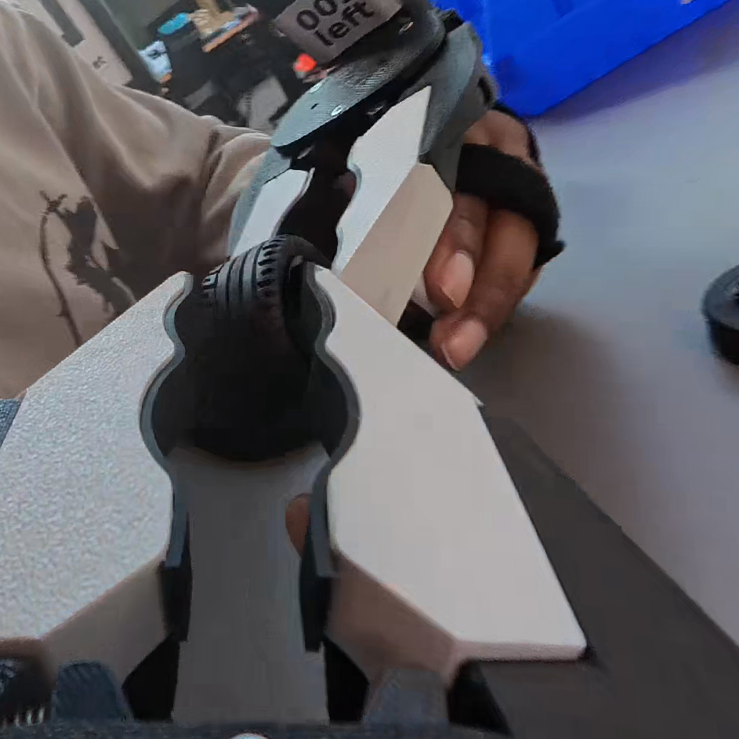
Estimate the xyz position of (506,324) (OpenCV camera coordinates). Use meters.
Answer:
(0.054, -0.021, 0.284)

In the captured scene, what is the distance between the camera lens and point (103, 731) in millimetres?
50

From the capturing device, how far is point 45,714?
61 mm

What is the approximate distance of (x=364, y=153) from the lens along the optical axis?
7.37 inches

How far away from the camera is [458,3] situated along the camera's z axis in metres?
0.586

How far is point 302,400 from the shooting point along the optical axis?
0.446 feet

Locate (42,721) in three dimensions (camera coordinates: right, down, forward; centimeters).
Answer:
(-3.4, 3.6, 6.1)

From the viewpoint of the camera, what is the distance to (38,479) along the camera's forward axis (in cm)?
7.5

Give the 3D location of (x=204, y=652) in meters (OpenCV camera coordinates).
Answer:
(-0.057, 0.094, 0.209)

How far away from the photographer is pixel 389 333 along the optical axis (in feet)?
0.372

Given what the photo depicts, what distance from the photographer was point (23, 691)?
0.188ft

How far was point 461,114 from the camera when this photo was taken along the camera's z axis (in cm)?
17.5
